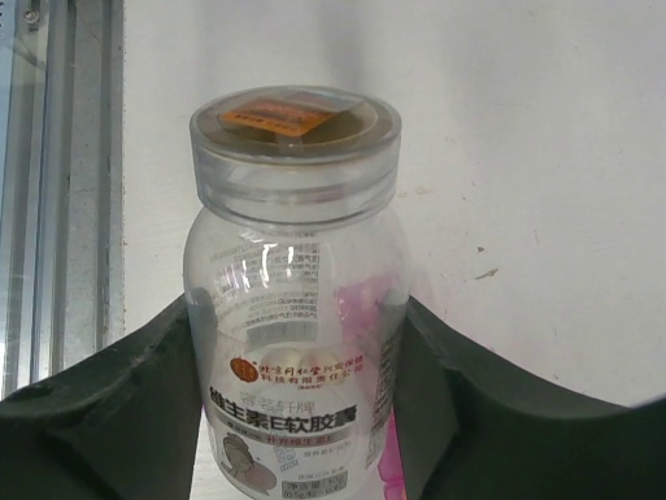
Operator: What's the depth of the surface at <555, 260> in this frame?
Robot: 321 mm
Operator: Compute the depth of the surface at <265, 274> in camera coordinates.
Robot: 89 mm
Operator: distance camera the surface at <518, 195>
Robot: 333 mm
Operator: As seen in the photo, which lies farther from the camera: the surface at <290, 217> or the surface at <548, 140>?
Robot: the surface at <548, 140>
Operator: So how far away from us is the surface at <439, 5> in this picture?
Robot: 375 mm
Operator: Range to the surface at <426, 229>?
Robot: 328 mm
